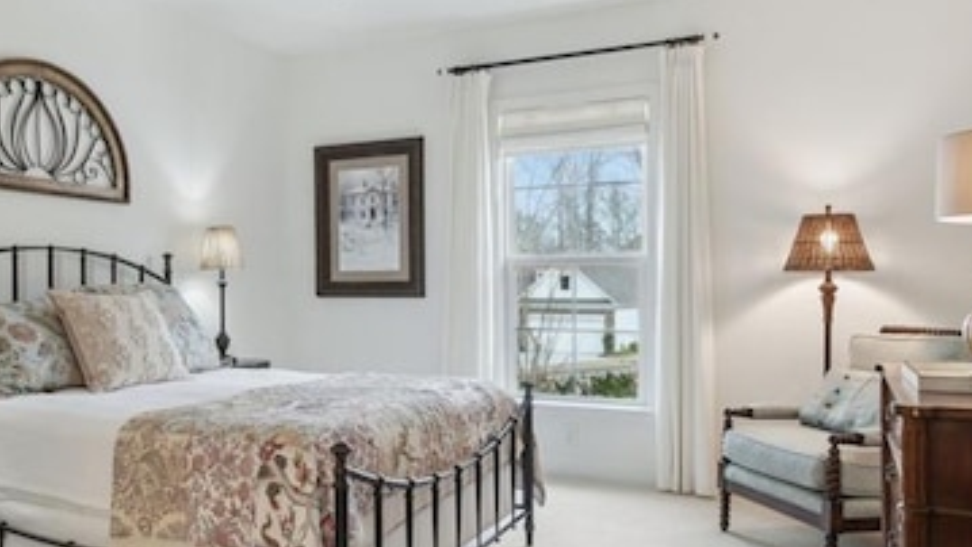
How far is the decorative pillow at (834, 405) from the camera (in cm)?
379.3
